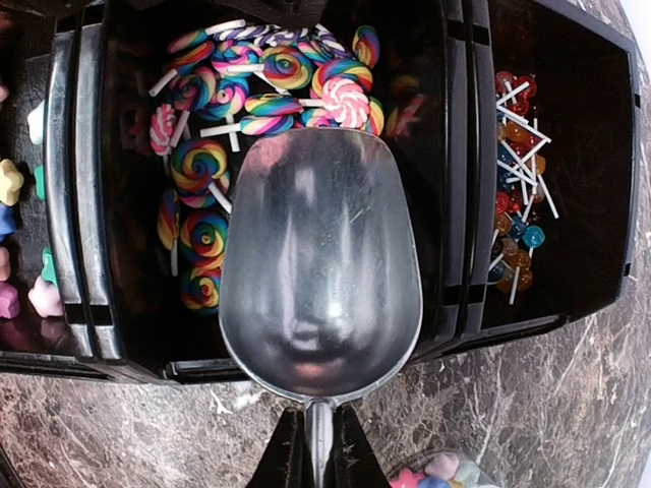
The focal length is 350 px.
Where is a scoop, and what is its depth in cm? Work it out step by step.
Position in the image: (321, 297)
Opposite edges: (220, 308), (421, 308)
Size in the image = 421 - 220 = 201 px
True size ≈ 5.7 cm
Distance = focal length · true size / size in the image = 350 · 5.7 / 201 = 9.9 cm
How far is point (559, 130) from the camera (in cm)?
16.8
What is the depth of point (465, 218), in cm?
10.8
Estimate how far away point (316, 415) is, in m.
0.076
